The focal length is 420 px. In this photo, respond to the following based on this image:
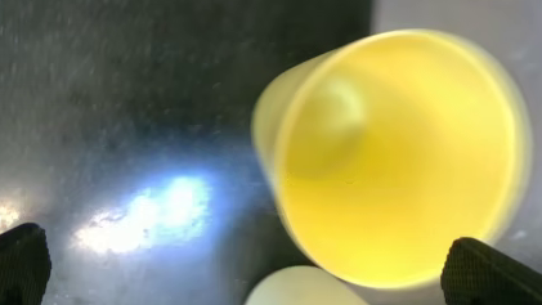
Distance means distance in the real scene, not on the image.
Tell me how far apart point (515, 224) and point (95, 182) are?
0.749 feet

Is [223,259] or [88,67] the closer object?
[88,67]

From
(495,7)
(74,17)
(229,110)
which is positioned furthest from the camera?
(495,7)

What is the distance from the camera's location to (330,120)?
203 millimetres

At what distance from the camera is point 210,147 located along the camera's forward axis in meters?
0.194

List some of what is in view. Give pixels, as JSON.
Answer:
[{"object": "yellow cup", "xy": [394, 157]}]

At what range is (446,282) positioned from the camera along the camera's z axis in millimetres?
98

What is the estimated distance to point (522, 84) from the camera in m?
0.238

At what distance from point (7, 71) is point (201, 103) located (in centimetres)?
8.4

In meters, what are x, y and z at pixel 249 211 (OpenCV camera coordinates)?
(-0.011, 0.029, 0.205)

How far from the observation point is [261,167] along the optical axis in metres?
0.202

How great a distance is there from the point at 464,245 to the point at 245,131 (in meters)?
0.122

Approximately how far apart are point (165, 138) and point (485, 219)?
5.04 inches

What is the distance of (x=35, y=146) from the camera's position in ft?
0.563

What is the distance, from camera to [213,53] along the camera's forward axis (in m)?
0.187

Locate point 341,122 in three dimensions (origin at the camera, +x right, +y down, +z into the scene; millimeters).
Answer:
(33, -14, 204)

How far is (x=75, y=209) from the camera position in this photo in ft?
0.594

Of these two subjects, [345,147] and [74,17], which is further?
[345,147]
